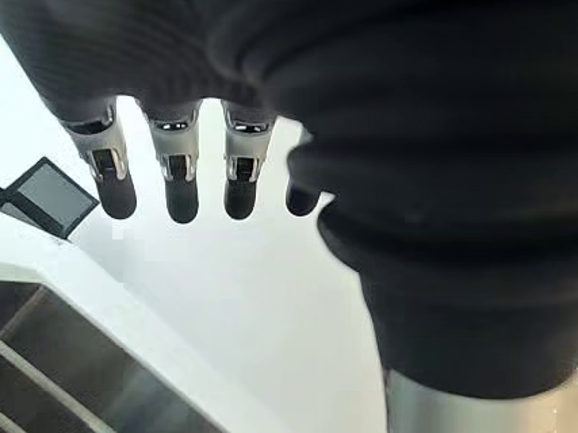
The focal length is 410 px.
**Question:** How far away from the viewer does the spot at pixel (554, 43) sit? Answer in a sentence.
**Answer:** Its depth is about 0.053 meters.

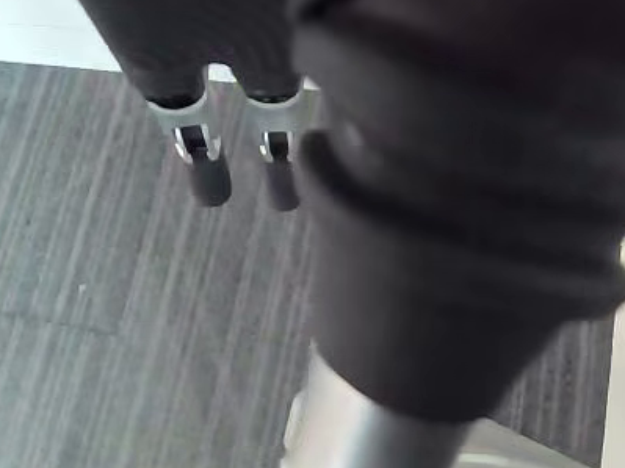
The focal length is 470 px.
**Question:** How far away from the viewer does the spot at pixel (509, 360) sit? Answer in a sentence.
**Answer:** Its depth is about 0.072 meters.

